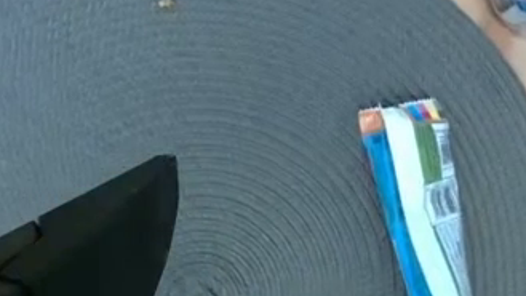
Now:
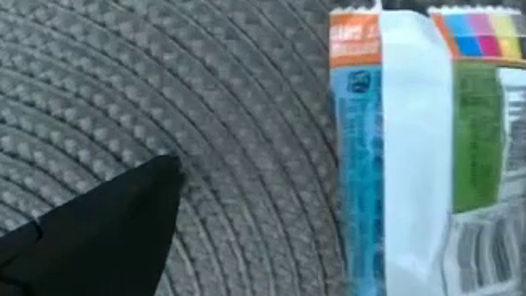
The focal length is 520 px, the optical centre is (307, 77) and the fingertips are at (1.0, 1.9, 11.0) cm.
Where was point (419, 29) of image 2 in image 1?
[397, 113]
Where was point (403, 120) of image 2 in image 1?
[399, 151]
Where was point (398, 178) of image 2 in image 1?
[402, 175]
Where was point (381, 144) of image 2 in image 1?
[392, 163]
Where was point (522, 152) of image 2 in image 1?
[448, 156]
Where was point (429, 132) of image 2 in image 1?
[409, 154]
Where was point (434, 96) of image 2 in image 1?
[408, 139]
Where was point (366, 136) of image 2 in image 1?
[385, 161]
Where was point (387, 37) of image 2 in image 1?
[386, 119]
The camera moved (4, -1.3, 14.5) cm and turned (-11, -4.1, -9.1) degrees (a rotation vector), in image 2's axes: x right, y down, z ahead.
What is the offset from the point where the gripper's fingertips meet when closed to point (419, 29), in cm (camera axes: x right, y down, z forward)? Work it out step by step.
Match in image 1: (397, 113)
Lens distortion: small, but there's too little parallax to triangulate reliably
Estimated depth ~ 10.0 cm
Right of the camera = (x - centre x) * depth / focal length = (419 - 307) * 10.0 / 520 = 2.2 cm
Down from the camera = (y - centre y) * depth / focal length = (29 - 77) * 10.0 / 520 = -0.9 cm
From the fingertips = (right, down, depth) - fingertips = (2.2, -0.9, 10.0) - (1.0, 1.9, 11.0) = (1.2, -2.8, -1.0) cm
Would closing now pinch that exact spot? no
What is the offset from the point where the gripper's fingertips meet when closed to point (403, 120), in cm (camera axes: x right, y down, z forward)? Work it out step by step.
Match in image 1: (399, 151)
Lens distortion: small
Without the rotation = (399, 151) rotated by (11, 4.1, 9.1) degrees = (432, 68)
Disparity in y = 68 - 120 = -52 px
Pixels from centre = 68 - 77 = -9 px
Depth = (focal length * move down - pixels from centre * move ahead) / disparity = (520 * (-1.3) - (-9) * 14.5) / (-52) = (-676 - (-130.5)) / (-52) = -545.5 / (-52) = 10.5 cm
Right of the camera = (x - centre x) * depth / focal length = (403 - 307) * 10.5 / 520 = 1.9 cm
Down from the camera = (y - centre y) * depth / focal length = (120 - 77) * 10.5 / 520 = 0.9 cm
From the fingertips = (right, down, depth) - fingertips = (1.9, 0.9, 10.5) - (1.0, 1.9, 11.0) = (0.9, -1.0, -0.5) cm
Would closing now pinch that exact spot? maybe
